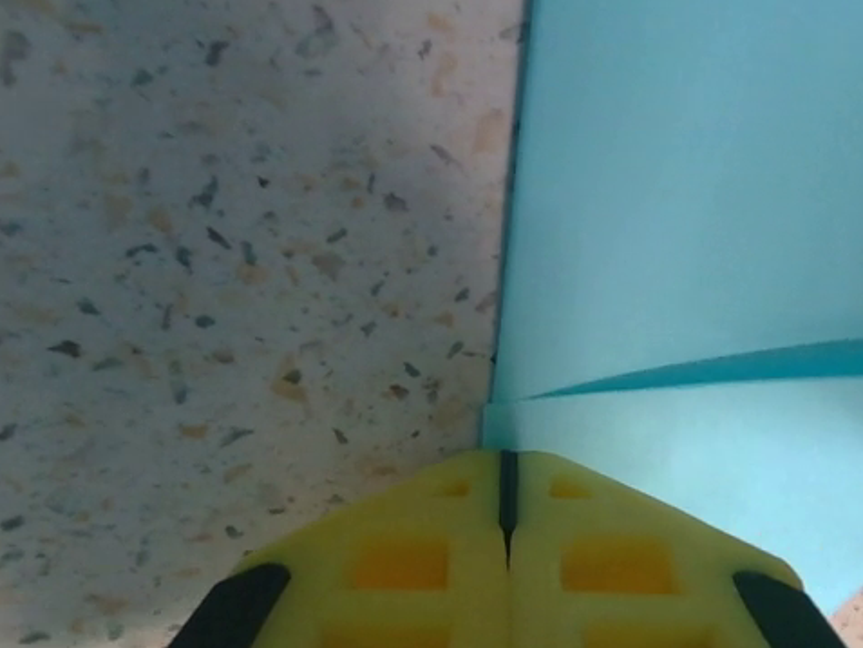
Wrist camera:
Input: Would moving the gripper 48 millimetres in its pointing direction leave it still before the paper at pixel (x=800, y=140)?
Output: No.
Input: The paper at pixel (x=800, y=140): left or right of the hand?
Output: right
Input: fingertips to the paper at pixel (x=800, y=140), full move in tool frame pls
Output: 39 millimetres right, then 40 millimetres up, then 24 millimetres forward.
